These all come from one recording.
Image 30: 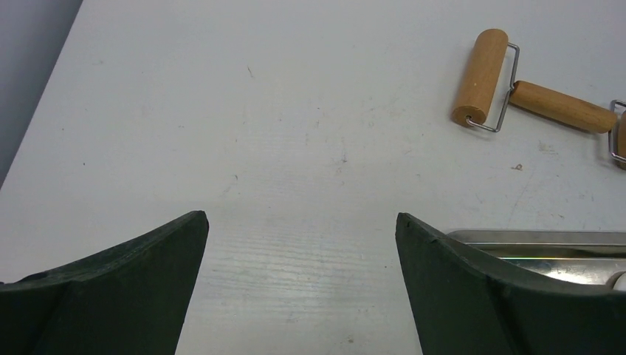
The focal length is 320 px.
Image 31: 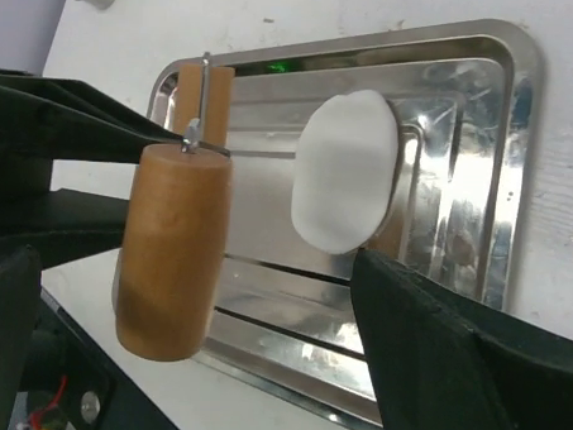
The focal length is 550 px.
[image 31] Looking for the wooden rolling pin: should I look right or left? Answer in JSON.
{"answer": "left"}
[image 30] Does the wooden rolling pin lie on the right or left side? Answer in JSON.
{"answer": "right"}
